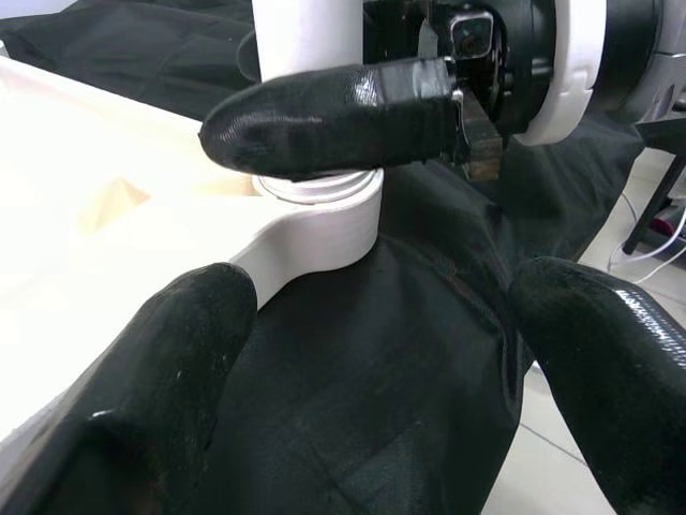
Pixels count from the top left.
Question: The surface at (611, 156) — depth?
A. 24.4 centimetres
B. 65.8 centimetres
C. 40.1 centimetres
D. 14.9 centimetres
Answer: A.

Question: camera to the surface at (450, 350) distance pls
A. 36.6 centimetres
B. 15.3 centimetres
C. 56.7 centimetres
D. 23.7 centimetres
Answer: B.

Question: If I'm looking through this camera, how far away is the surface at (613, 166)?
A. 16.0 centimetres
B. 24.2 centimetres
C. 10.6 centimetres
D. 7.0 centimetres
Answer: B.

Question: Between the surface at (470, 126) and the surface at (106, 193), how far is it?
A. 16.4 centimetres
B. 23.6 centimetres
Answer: A.

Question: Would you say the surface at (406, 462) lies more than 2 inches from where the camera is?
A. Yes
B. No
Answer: A.

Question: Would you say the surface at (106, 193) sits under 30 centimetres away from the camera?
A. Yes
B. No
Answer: A.

